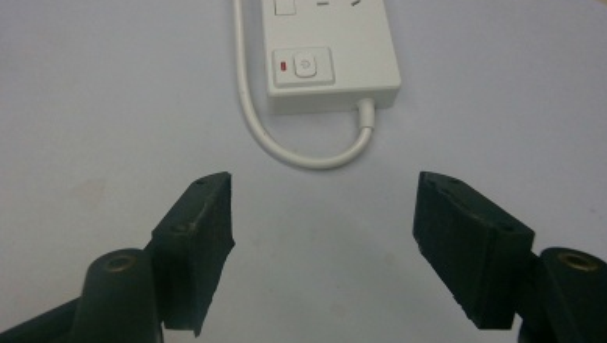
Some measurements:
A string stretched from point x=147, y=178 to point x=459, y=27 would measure 25.2 centimetres.
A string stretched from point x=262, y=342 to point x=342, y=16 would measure 21.1 centimetres.
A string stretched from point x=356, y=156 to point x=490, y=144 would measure 9.1 centimetres.
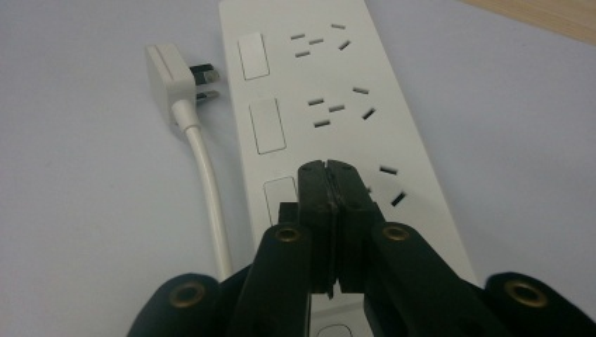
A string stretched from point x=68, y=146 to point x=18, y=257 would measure 6.7 centimetres.
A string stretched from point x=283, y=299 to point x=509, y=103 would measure 17.5 centimetres.
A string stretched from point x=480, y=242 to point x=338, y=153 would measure 8.0 centimetres.
